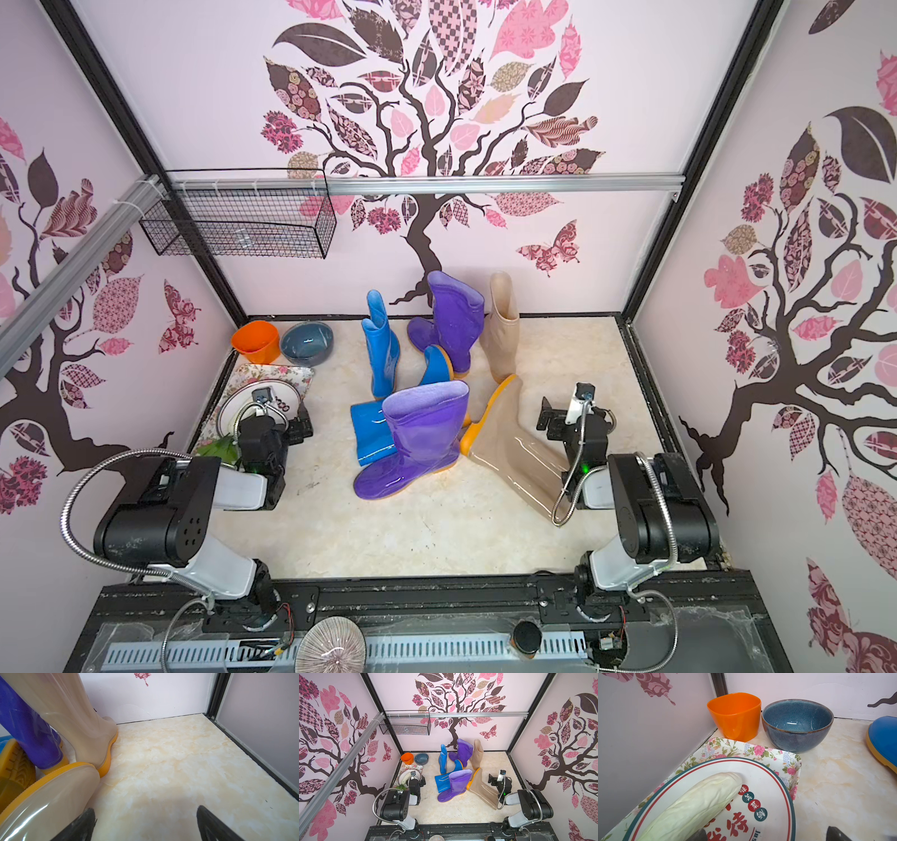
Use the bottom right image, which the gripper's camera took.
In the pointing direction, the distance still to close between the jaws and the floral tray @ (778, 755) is 17 cm.
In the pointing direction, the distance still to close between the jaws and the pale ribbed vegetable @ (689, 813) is 3 cm.
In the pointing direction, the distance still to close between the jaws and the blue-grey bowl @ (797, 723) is 25 cm.
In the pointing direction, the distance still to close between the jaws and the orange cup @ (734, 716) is 19 cm.
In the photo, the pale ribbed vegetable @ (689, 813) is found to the left of the gripper.
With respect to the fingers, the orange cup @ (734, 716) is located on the left.
